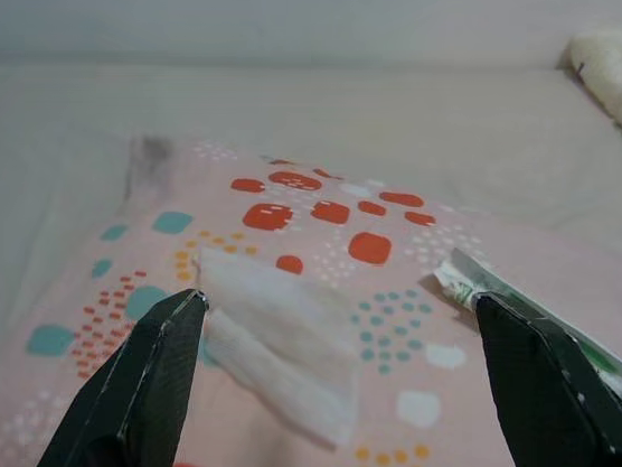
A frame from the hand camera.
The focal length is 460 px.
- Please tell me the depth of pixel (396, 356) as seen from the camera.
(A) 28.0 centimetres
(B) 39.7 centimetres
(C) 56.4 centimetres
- (A)
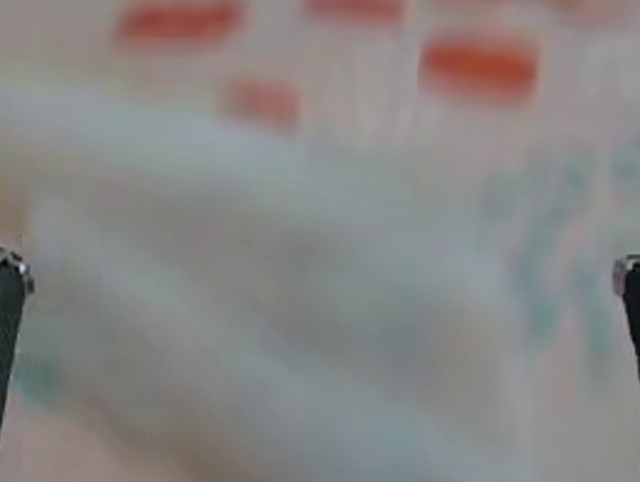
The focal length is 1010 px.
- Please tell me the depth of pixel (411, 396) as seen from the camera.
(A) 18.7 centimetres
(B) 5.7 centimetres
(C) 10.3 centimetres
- (A)
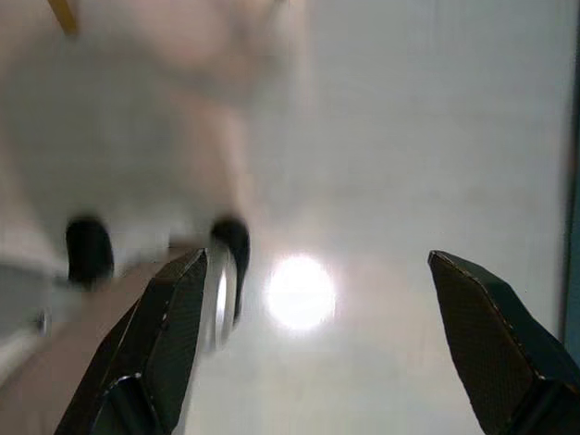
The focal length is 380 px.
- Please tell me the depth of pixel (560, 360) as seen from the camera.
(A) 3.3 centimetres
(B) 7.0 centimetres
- (B)
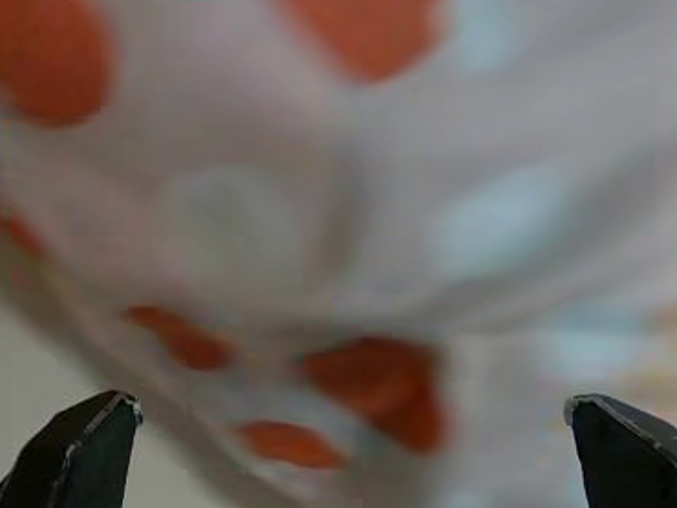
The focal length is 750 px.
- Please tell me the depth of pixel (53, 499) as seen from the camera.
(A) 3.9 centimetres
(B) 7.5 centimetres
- (B)
